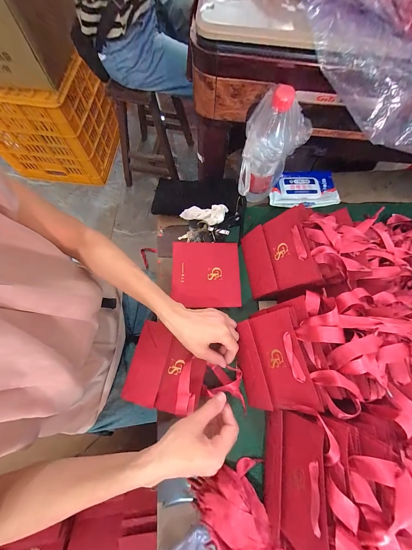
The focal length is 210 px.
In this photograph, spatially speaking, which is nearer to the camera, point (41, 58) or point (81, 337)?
point (81, 337)

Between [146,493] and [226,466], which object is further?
[146,493]

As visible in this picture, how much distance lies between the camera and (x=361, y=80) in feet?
1.021

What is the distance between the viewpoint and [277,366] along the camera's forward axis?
0.329 meters

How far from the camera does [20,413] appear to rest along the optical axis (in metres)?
0.253

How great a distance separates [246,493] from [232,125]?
62.3 cm

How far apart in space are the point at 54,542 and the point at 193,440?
612 mm

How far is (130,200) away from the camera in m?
1.045

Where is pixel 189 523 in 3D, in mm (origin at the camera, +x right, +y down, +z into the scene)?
(-26, 375, 320)

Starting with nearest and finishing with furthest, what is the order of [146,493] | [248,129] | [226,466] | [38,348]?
[38,348], [226,466], [248,129], [146,493]

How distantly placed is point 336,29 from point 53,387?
2.035ft

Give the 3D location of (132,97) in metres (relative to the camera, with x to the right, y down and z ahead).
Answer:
(-0.256, -0.615, 0.735)

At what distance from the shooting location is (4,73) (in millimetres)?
715

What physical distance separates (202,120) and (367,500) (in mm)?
597

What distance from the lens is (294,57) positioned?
1.002ft

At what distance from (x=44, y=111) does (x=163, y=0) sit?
1.773ft

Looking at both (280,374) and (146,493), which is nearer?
(280,374)

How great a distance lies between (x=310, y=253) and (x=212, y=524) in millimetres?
428

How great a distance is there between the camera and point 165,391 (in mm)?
366

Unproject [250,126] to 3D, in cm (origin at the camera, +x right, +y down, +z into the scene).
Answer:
(7.9, -26.4, 37.7)

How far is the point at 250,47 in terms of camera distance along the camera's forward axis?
0.300m

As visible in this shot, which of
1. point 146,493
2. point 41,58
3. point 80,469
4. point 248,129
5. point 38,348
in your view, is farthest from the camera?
point 41,58

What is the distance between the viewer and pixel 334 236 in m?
0.353
